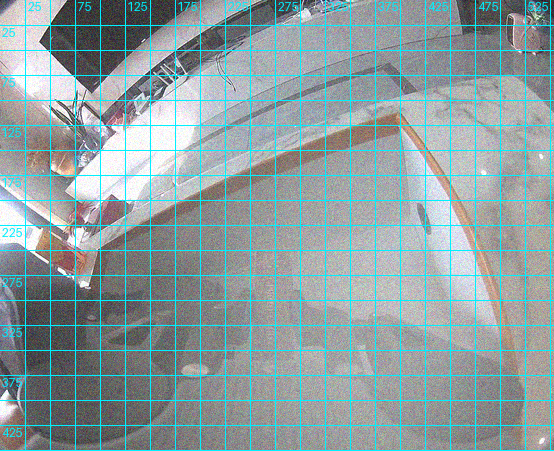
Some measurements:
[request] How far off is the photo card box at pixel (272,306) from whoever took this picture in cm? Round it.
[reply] The photo card box at pixel (272,306) sits about 12 cm away.
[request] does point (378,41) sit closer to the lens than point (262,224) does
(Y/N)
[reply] N.
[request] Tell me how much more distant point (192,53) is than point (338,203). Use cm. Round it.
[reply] By about 111 cm.
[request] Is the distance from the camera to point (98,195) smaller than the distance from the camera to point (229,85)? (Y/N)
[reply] N.
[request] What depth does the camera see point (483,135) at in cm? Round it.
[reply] About 21 cm.
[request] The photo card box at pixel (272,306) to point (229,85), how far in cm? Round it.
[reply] Roughly 152 cm.
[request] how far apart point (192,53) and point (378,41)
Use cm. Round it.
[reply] That's roughly 113 cm.
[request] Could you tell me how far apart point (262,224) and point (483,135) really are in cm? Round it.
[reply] Straight line: 27 cm.
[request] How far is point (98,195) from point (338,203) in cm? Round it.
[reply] That's roughly 256 cm.
